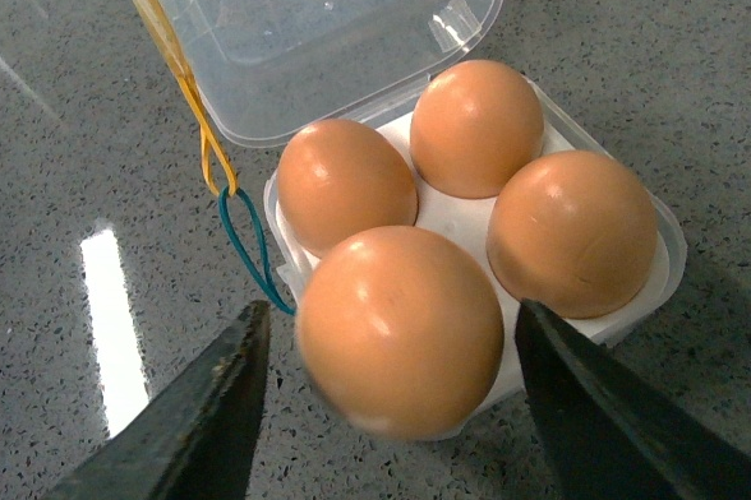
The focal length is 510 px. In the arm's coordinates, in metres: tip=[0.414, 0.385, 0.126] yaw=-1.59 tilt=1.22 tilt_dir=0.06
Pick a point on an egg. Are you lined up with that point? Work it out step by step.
Egg: at (400, 329)
Where the gripper would land if it went straight down: (383, 315)
Gap right in the picture ≈ 0.004 m
Gap up in the picture ≈ -0.008 m
Picture right, in the arm's axes = (cos(yaw), sin(yaw)) = (cos(-1.59), sin(-1.59)) = (-0.019, -1.000)
Picture up, in the arm's axes = (-sin(yaw), cos(yaw)) = (1.000, -0.019)
Move = gap right · picture right + gap up · picture up = 0.004 · (-0.019, -1.000) + (-0.008) · (1.000, -0.019) = (-0.008, -0.004) m
New position = tip + move = (0.414, 0.385) + (-0.008, -0.004) = (0.406, 0.381) m
Distance to move = √((-0.008)² + (-0.004)²) = 0.009 m
Lined up (within 0.02 m)? 0.009 < 0.02, so yes
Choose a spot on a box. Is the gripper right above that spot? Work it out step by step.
Box: at (662, 273)
Where the gripper would land if it went straight down: (383, 315)
Gap right in the picture ≈ 0.068 m
Gap up in the picture ≈ 0.021 m
Picture right, in the arm's axes = (cos(yaw), sin(yaw)) = (cos(-1.59), sin(-1.59)) = (-0.019, -1.000)
Picture up, in the arm's axes = (-sin(yaw), cos(yaw)) = (1.000, -0.019)
Move = gap right · picture right + gap up · picture up = 0.068 · (-0.019, -1.000) + 0.021 · (1.000, -0.019) = (0.020, -0.068) m
New position = tip + move = (0.414, 0.385) + (0.020, -0.068) = (0.434, 0.317) m
Distance to move = √(0.020² + (-0.068)²) = 0.071 m
Lined up (within 0.02 m)? 0.071 ≥ 0.02, so no
